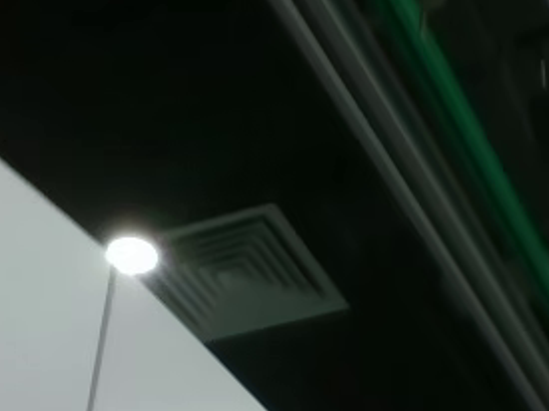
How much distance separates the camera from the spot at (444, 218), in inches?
127.3 in
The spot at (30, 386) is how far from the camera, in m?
0.861 m
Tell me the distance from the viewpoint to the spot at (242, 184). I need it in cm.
355.3 cm
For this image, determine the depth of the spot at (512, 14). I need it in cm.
309.2 cm
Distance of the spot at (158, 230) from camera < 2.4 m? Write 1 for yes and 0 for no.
0
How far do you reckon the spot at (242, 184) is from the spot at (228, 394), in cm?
242.4 cm
